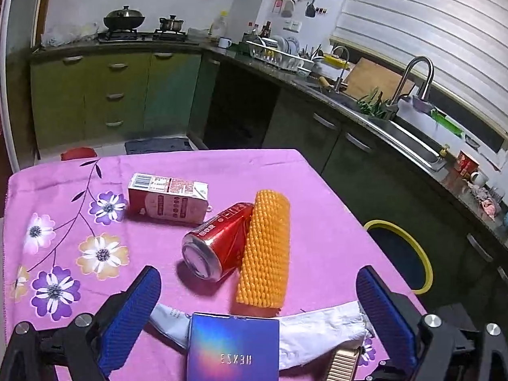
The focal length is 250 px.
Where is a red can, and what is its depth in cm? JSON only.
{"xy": [211, 249], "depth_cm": 25.7}
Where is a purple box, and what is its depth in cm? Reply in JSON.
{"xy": [234, 358], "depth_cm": 17.1}
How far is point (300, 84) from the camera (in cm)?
112.5
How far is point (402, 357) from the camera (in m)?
0.06
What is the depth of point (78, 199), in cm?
31.0
